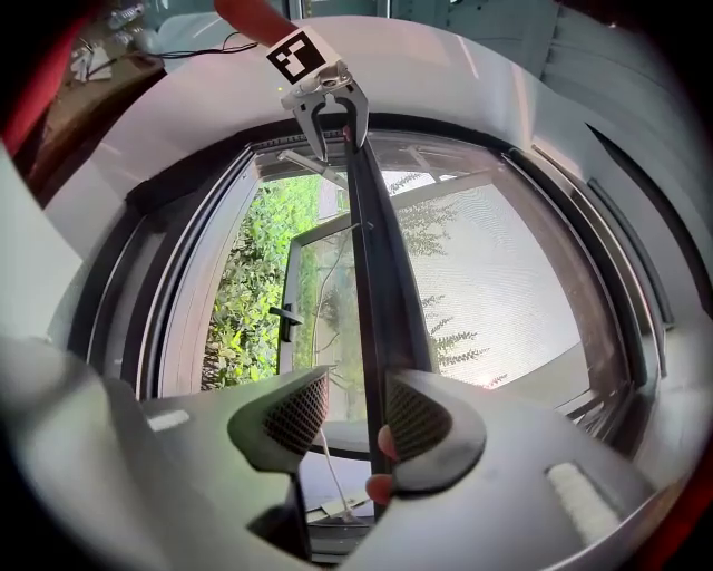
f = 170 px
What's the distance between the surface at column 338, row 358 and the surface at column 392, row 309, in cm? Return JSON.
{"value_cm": 37.1}
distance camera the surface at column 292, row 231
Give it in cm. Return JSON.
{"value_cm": 86.3}
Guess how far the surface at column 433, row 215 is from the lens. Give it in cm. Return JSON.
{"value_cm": 46.4}
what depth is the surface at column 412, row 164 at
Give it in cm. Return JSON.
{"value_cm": 42.2}
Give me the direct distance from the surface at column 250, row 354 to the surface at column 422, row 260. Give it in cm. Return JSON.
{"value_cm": 59.1}
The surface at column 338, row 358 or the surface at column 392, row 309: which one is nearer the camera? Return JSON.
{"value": "surface at column 392, row 309"}
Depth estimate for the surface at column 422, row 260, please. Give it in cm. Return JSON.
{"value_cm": 42.7}
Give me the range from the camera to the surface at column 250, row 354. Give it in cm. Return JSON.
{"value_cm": 47.3}
